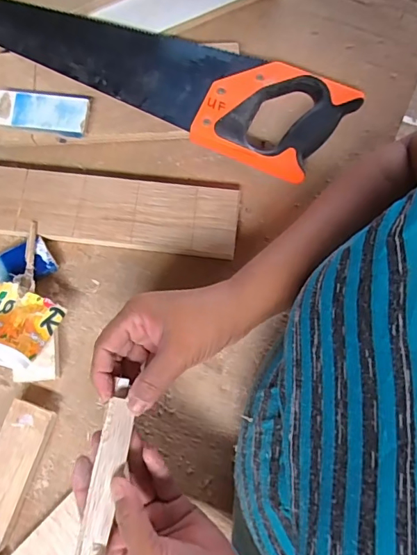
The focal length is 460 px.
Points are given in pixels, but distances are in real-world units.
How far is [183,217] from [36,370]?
0.660 feet

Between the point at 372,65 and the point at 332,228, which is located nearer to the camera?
the point at 332,228

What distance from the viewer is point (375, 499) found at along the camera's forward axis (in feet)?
0.736

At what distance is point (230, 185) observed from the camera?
48.0 cm

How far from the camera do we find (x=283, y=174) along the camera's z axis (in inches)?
18.20

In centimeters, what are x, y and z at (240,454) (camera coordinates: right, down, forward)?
(2.3, 13.8, 37.1)

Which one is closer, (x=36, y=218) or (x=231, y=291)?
(x=231, y=291)

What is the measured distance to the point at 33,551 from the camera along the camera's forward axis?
38.3cm

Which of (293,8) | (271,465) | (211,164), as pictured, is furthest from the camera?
(293,8)

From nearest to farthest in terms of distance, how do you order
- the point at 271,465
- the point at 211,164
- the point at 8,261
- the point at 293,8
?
the point at 271,465 < the point at 8,261 < the point at 211,164 < the point at 293,8

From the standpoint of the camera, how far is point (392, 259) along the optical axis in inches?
10.11

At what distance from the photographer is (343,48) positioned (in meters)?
0.536

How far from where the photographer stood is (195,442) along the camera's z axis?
1.397 ft

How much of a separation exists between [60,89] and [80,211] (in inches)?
5.28

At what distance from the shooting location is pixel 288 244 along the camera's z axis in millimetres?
380

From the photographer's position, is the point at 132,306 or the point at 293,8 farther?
the point at 293,8

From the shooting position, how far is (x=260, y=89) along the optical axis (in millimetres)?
465

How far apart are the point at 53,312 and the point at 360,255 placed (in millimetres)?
267

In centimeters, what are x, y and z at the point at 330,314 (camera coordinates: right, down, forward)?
(7.0, 2.1, 28.2)

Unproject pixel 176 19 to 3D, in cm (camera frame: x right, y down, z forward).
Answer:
(-3.8, -29.9, 51.4)

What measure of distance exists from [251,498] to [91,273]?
245 mm

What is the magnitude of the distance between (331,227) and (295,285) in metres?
0.057

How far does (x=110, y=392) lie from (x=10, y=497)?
0.478 feet
